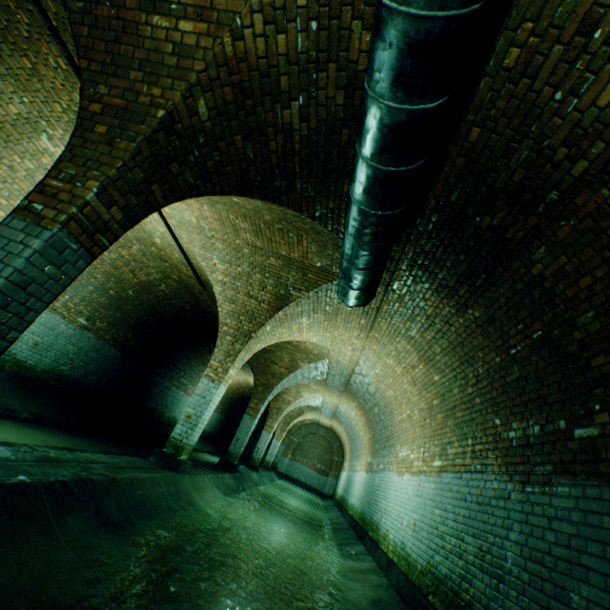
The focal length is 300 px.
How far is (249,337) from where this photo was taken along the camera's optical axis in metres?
7.10

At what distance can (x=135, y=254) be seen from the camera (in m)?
8.45

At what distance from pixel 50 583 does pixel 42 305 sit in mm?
2053

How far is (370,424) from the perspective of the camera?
40.4 ft

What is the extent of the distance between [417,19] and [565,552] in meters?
3.91

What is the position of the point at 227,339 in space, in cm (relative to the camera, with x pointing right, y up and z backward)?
(-183, -82, -717)

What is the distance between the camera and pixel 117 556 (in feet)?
9.62

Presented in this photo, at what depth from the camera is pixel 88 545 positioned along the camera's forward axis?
280 centimetres

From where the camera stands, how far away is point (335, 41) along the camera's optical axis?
8.91 feet

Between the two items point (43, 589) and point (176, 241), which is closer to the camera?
point (43, 589)

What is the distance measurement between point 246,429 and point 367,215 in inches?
392

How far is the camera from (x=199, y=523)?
492 centimetres

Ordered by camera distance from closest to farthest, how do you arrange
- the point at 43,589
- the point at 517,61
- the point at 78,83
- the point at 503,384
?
the point at 43,589, the point at 517,61, the point at 503,384, the point at 78,83

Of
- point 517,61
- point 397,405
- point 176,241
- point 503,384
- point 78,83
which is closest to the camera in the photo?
point 517,61

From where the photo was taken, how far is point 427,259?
454cm

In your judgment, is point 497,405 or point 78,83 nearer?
point 497,405

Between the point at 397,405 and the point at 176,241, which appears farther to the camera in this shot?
the point at 397,405

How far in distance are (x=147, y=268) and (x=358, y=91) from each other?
797 cm

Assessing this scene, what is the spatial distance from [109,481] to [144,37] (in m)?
4.80

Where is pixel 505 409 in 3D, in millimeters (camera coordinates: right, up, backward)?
(2494, -1297, -3791)

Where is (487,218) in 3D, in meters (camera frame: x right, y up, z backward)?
(2.05, 0.97, -3.43)

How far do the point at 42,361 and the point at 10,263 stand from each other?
7748mm

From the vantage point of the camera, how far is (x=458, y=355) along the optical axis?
4.94m
